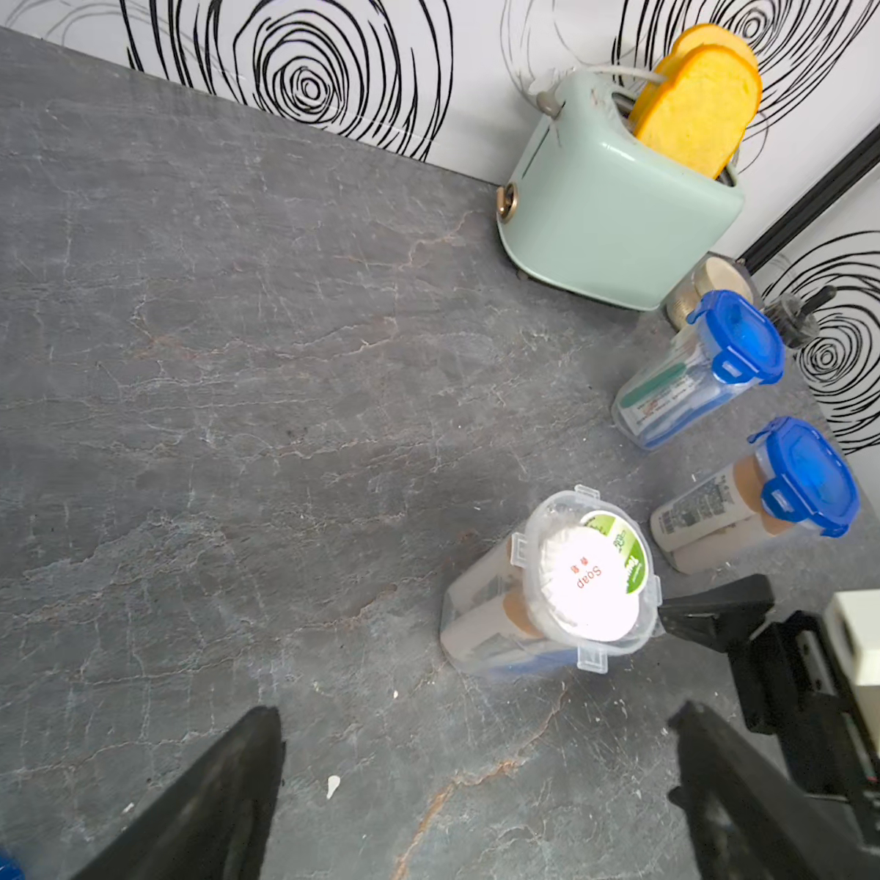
Checking alignment with the container seen at [786, 490]: does the arm go left or right?

right

The container seen at [786, 490] — how far ahead of the fingertips along the approach axis, in inches?

approximately 9.4 inches

